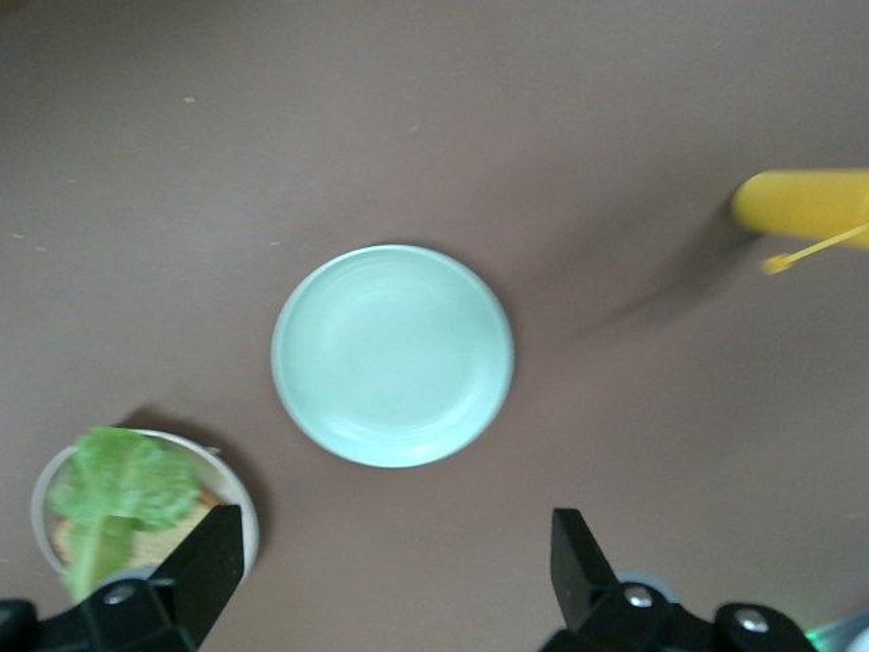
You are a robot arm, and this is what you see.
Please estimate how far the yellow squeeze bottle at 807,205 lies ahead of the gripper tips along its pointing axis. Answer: About 20.8 centimetres.
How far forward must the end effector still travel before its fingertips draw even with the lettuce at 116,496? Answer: About 28.4 centimetres.
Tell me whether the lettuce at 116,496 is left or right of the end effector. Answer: Left.
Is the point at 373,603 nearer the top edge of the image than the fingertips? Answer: No.
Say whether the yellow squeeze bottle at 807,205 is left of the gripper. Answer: No.
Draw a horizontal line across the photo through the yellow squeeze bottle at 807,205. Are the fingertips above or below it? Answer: Below.
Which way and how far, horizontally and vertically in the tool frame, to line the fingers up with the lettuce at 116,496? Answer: 27.0 centimetres to the left and 12.2 centimetres down.
